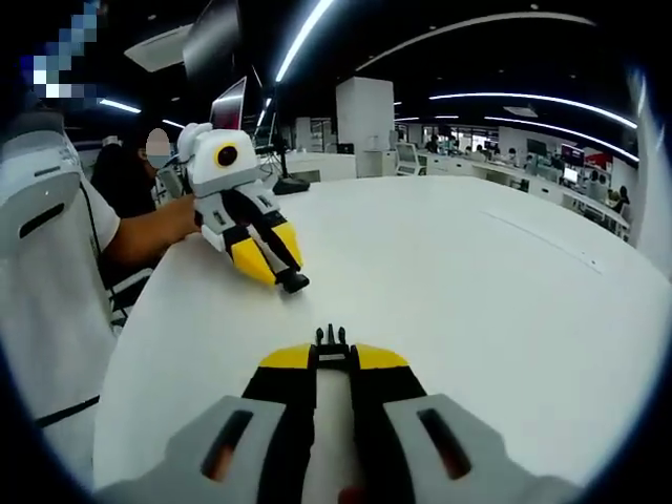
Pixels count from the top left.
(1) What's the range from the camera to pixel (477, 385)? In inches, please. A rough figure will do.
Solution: Around 4 in.
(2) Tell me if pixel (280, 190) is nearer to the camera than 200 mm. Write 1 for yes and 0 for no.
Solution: 0
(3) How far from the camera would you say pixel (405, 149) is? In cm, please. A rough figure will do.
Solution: Around 289 cm.
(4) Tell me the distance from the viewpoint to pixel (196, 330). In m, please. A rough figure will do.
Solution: Around 0.14 m.
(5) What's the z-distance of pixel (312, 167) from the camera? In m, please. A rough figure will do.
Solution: Around 2.00 m.
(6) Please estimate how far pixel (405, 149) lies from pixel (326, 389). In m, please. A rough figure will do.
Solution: Around 3.35 m.
